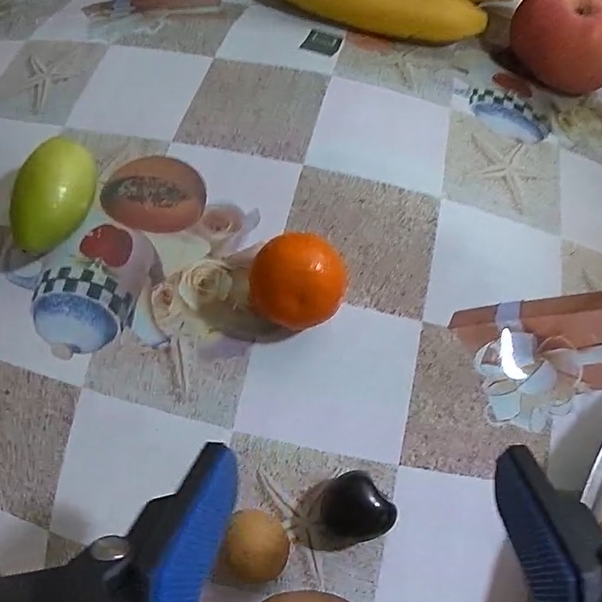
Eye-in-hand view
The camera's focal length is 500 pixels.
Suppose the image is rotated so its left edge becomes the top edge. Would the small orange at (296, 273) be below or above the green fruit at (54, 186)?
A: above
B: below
B: below
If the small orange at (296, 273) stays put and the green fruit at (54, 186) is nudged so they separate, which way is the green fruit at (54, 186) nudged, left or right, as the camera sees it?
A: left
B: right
A: left
